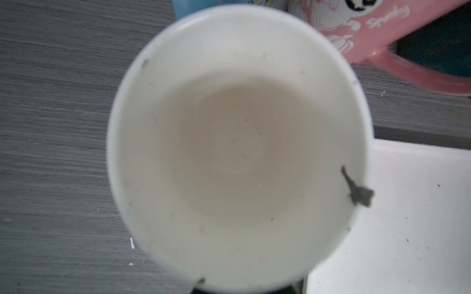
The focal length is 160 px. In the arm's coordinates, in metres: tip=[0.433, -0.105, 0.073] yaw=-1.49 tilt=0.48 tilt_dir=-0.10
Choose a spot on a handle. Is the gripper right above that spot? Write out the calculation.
Handle: at (408, 68)
Going straight down, the gripper lands at: (234, 199)
Gap right in the image ≈ 0.113 m
Gap up in the image ≈ 0.095 m
Image right, in the arm's axes = (cos(yaw), sin(yaw)) = (cos(-1.49), sin(-1.49)) = (0.081, -0.997)
Image up, in the arm's axes = (-sin(yaw), cos(yaw)) = (0.997, 0.081)
Move = gap right * image right + gap up * image up = 0.113 * (0.081, -0.997) + 0.095 * (0.997, 0.081) = (0.104, -0.105) m
New position = tip + move = (0.433, -0.105) + (0.104, -0.105) = (0.537, -0.210) m
Length of the move = sqrt(0.104^2 + (-0.105)^2) = 0.148 m
Lined up (within 0.02 m)? 0.148 >= 0.02, so no
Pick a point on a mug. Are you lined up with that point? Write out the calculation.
Mug: at (362, 26)
Going straight down, the gripper lands at: (234, 199)
Gap right in the image ≈ 0.072 m
Gap up in the image ≈ 0.114 m
Image right, in the arm's axes = (cos(yaw), sin(yaw)) = (cos(-1.49), sin(-1.49)) = (0.081, -0.997)
Image up, in the arm's axes = (-sin(yaw), cos(yaw)) = (0.997, 0.081)
Move = gap right * image right + gap up * image up = 0.072 * (0.081, -0.997) + 0.114 * (0.997, 0.081) = (0.119, -0.063) m
New position = tip + move = (0.433, -0.105) + (0.119, -0.063) = (0.552, -0.168) m
Length of the move = sqrt(0.119^2 + (-0.063)^2) = 0.135 m
Lined up (within 0.02 m)? 0.135 >= 0.02, so no
